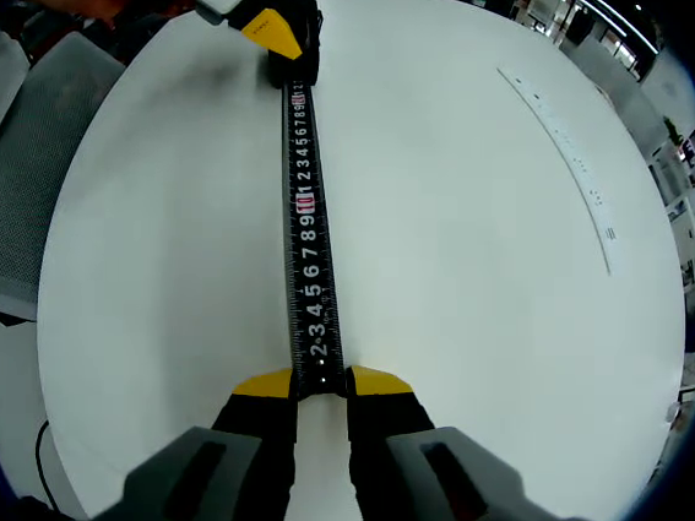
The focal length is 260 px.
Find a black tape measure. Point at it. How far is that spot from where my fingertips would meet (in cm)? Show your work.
Where the fingertips would meet: pixel (331, 365), depth ≈ 12.5 cm
Black tape measure: pixel (315, 338), depth ≈ 11.6 cm
Forward = object depth - fingertip depth = 11.6 - 12.5 = -0.9 cm
Right of the fingertips ≈ -0.8 cm
Down from the fingertips ≈ -1.9 cm
Total distance = √(forward² + right² + down²) = √((-0.9)² + (-0.8)² + (-1.9)²) = 2.2 cm
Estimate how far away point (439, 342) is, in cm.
13.1
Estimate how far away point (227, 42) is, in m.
0.26
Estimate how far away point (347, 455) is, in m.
0.11
